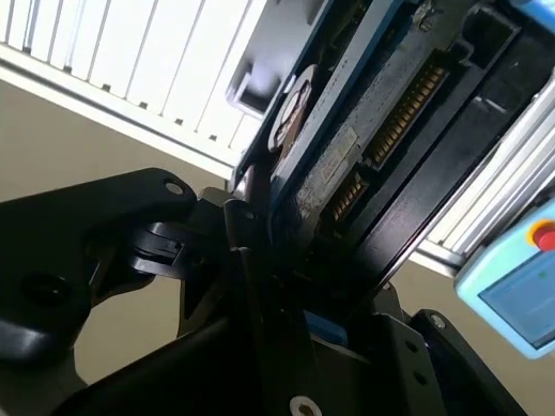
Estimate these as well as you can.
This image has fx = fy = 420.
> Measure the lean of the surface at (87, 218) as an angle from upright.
around 1 degree
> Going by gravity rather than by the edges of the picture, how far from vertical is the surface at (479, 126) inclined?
around 65 degrees
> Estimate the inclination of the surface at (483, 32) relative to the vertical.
around 52 degrees
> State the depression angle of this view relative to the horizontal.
around 62 degrees
